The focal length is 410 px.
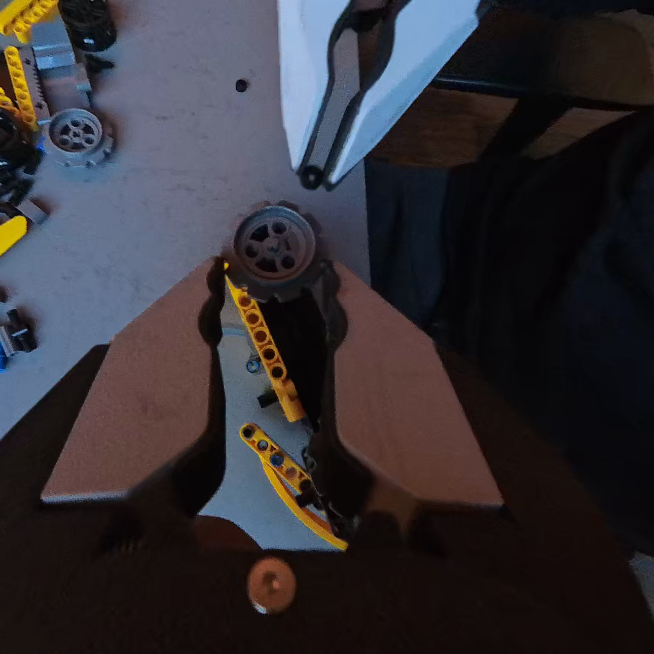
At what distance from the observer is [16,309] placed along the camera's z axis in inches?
7.95

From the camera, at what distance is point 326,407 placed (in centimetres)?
8.0

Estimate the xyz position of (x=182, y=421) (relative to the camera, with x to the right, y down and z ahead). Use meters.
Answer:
(-0.027, 0.017, 0.074)

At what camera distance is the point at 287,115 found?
0.417ft

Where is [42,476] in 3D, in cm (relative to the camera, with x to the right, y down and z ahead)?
(-4.6, 2.4, 6.2)

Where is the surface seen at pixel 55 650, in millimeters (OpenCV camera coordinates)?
(-30, 35, 43)

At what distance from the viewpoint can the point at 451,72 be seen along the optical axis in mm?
363

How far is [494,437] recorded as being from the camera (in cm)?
7.9

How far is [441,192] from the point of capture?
0.399m

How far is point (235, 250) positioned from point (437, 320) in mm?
273

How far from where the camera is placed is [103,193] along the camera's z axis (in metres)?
0.225

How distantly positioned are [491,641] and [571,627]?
1.3cm

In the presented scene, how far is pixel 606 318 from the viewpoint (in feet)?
0.910

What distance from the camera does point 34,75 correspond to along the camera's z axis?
0.216m
